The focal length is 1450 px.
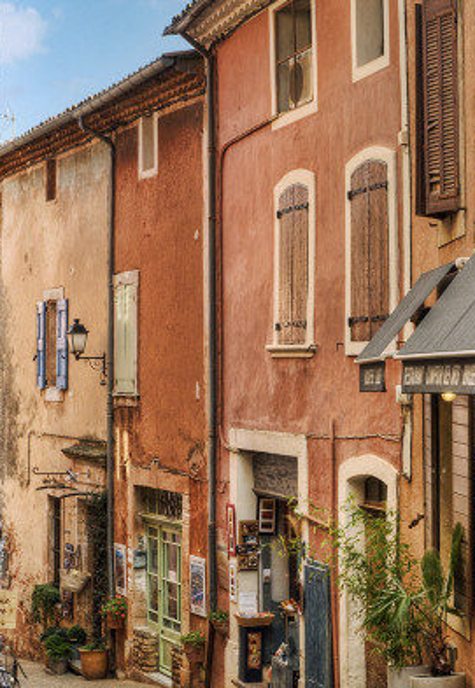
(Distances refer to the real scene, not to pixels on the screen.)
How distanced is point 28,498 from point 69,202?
492 cm

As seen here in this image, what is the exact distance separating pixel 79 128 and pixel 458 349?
13.8 meters

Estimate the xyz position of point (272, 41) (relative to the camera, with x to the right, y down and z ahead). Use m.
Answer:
(0.38, -3.24, 15.72)

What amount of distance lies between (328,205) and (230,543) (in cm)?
441

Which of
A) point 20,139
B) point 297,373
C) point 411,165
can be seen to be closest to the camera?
point 411,165

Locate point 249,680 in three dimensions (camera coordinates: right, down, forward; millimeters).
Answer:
(142, 3889, 16524)

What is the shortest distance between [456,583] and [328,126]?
558 cm

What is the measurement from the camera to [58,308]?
22465 millimetres

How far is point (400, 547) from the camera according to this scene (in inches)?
459

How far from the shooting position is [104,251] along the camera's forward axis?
830 inches

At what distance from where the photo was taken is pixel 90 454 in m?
21.2

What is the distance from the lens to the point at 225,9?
16675mm

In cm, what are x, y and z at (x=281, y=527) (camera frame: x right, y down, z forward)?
(50, 209, 1631)

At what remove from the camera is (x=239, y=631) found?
53.9 feet

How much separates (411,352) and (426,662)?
2953 millimetres

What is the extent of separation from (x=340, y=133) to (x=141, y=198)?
6.04m

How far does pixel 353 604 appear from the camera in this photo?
44.2ft

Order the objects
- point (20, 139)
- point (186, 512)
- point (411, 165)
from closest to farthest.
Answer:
point (411, 165) → point (186, 512) → point (20, 139)

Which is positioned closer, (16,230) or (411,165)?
(411,165)

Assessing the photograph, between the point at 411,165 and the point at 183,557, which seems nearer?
the point at 411,165

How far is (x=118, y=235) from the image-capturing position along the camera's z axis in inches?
805

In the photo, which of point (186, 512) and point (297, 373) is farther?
point (186, 512)

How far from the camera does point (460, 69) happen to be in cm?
1055
